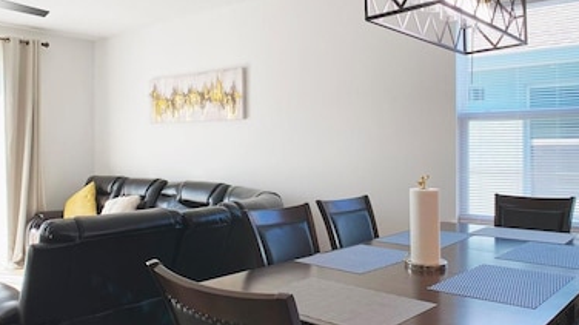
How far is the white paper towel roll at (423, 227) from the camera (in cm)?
179.0
